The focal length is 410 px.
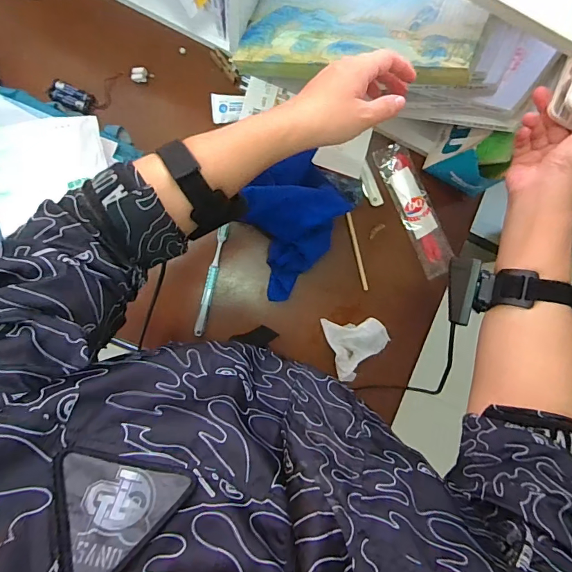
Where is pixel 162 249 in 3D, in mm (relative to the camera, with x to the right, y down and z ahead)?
(-104, -30, 343)

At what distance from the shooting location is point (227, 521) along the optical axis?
190 mm

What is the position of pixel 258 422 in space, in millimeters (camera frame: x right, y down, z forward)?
(-17, 86, 257)

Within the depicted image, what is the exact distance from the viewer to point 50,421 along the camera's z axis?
0.20 meters

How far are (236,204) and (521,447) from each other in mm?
317

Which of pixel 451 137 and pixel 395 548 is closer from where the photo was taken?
pixel 395 548

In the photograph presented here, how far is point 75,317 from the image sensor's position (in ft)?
0.92

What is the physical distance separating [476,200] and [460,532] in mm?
605

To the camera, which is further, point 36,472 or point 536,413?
point 536,413

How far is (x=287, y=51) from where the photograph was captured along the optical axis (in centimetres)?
56.5

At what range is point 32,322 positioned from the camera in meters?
0.25

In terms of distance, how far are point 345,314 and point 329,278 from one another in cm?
6.7

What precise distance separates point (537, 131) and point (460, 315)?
21.0cm

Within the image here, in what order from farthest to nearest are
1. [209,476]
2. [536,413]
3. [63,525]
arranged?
[536,413], [209,476], [63,525]

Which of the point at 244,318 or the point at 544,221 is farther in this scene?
the point at 244,318

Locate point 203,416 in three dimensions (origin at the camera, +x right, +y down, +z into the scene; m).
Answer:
(-0.047, 0.075, 0.235)

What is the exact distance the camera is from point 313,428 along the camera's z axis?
0.888ft

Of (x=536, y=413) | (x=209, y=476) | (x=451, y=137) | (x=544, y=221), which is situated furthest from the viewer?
(x=451, y=137)

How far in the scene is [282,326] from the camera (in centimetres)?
67.6

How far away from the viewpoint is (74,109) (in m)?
0.62

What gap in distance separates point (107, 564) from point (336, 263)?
554mm

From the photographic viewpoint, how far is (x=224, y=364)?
0.948 feet

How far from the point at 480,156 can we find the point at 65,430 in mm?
591
